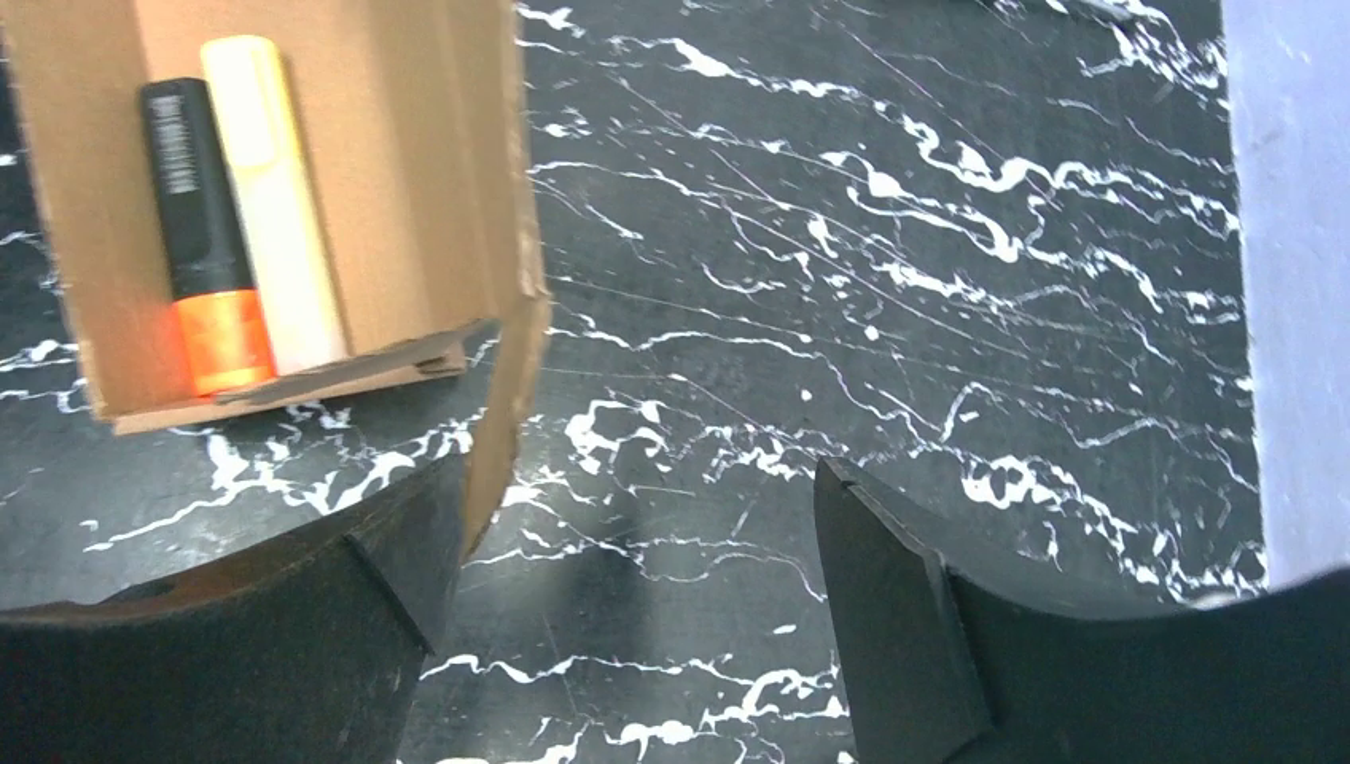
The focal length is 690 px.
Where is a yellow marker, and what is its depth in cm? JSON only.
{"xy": [241, 59], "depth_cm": 22.5}
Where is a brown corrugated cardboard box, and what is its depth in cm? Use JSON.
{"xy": [386, 88], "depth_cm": 25.5}
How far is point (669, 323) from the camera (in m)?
0.303
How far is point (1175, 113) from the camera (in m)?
0.430
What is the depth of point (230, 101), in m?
0.225
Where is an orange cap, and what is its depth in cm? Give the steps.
Location: (222, 314)
Edges: (186, 349), (265, 330)
Size in the image = sqrt((265 - 186)**2 + (349 - 330)**2) = 81 px
True size ~ 2.6 cm
Depth = focal length * true size / size in the image = 690 * 2.6 / 81 = 22.1 cm
